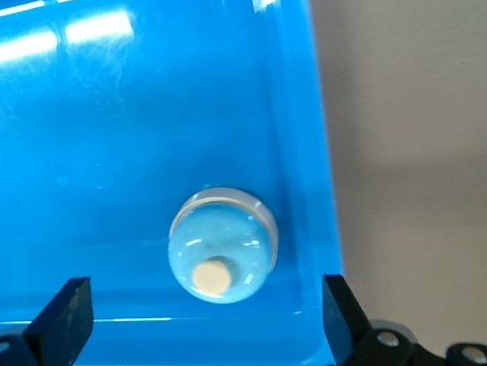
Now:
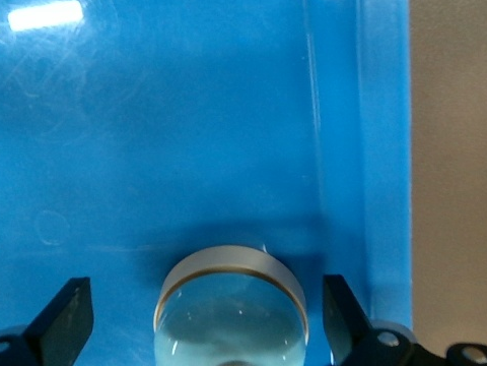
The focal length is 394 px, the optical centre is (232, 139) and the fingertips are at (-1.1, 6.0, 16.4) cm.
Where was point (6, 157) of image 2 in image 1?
[72, 127]
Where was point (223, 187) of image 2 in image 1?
[215, 145]
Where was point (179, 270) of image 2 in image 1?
[188, 202]
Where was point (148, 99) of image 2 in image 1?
[162, 86]
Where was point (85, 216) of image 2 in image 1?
[124, 167]
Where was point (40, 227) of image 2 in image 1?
[94, 176]
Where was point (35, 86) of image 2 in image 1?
[89, 80]
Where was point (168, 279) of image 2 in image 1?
[182, 207]
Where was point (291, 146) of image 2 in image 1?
[256, 116]
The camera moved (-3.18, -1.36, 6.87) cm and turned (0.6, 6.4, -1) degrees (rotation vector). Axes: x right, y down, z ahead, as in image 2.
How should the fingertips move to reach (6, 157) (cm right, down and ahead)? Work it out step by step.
Same point in image 1: (72, 127)
Lens distortion: small
Without the rotation = (72, 127) rotated by (-0.6, -6.4, 1) degrees = (18, 127)
Disparity in y = 127 - 157 = -30 px
Pixels from centre = 127 - 139 = -12 px
Depth = (focal length * move down - pixels from centre * move ahead) / disparity = (394 * (-1.36) - (-12) * 6.87) / (-30) = (-535.84 - (-82.44)) / (-30) = -453.4 / (-30) = 15.1 cm
Right of the camera = (x - centre x) * depth / focal length = (6 - 232) * 15.1 / 394 = -8.7 cm
Down from the camera = (y - centre y) * depth / focal length = (157 - 139) * 15.1 / 394 = 0.7 cm
Offset = (right, down, depth) - fingertips = (-8.7, 0.7, 15.1) - (-1.1, 6.0, 16.4) = (-7.6, -5.3, -1.3) cm
Would closing now pinch that exact spot? no
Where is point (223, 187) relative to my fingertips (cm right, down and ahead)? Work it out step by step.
Same point in image 1: (215, 145)
Lens distortion: small
Without the rotation = (215, 145) rotated by (-0.6, -6.4, 1) degrees = (170, 149)
Disparity in x = 170 - 223 = -53 px
Pixels from centre = 170 - 232 = -62 px
Depth = (focal length * move right - pixels from centre * move ahead) / disparity = (394 * (-3.18) - (-62) * 6.87) / (-53) = (-1252.92 - (-425.94)) / (-53) = -826.98 / (-53) = 15.6 cm
Right of the camera = (x - centre x) * depth / focal length = (223 - 232) * 15.6 / 394 = -0.4 cm
Down from the camera = (y - centre y) * depth / focal length = (187 - 139) * 15.6 / 394 = 1.9 cm
Offset = (right, down, depth) - fingertips = (-0.4, 1.9, 15.6) - (-1.1, 6.0, 16.4) = (0.7, -4.1, -0.8) cm
Would closing now pinch that exact spot? no
